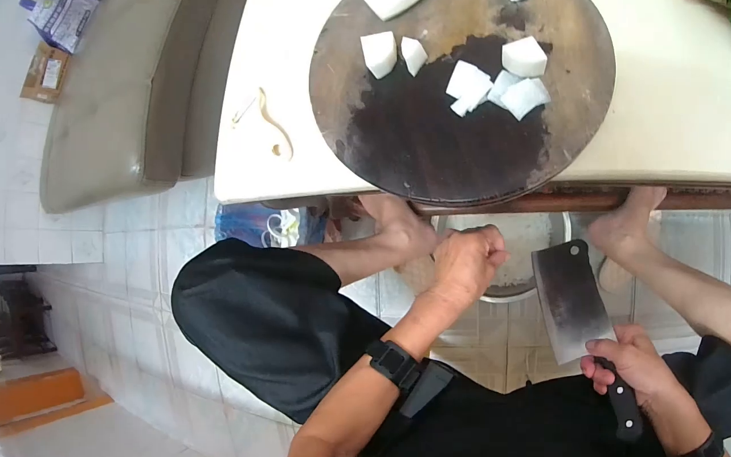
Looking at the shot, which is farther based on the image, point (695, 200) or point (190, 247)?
point (190, 247)

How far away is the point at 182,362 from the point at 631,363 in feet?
4.38

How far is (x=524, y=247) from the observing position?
68.1 cm

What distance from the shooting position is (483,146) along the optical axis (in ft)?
0.92

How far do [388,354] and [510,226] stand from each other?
45.4cm

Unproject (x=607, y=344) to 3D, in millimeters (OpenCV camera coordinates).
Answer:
(250, 124, 290)

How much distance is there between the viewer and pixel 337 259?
20.00 inches

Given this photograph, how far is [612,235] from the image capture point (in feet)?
1.59

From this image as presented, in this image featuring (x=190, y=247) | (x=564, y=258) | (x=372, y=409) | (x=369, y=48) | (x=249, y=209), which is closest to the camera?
(x=369, y=48)

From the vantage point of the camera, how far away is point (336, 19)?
0.35m

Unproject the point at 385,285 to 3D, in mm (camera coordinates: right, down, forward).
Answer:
(47, 136, 834)

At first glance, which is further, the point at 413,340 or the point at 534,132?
the point at 413,340

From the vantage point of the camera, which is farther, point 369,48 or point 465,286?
point 465,286

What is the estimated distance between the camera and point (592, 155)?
279 mm

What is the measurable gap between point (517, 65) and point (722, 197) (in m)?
0.63

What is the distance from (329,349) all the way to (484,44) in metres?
0.37

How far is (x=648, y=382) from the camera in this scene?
234 mm

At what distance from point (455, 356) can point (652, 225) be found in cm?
55.5

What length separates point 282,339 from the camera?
1.248 feet

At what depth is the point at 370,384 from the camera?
0.34 m

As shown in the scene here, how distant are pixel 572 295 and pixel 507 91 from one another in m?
0.27

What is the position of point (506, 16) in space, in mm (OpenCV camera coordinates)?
(128, -212, 278)

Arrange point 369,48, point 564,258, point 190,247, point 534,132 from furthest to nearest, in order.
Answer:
1. point 190,247
2. point 564,258
3. point 369,48
4. point 534,132
